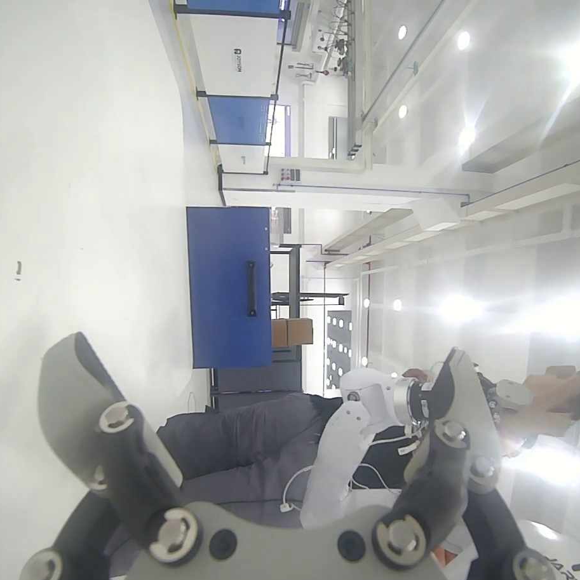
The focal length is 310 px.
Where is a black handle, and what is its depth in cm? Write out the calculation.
Position in the image: (249, 264)
Edges: (251, 260), (252, 316)
Apparent span = sqrt((252 - 251)**2 + (316 - 260)**2) = 56 px
True span ~ 13.7 cm
Depth = focal length * true span / apparent span = 310 * 13.7 / 56 = 75.8 cm
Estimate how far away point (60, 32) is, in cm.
19.8
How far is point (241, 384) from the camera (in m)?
4.29
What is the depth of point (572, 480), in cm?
410.7
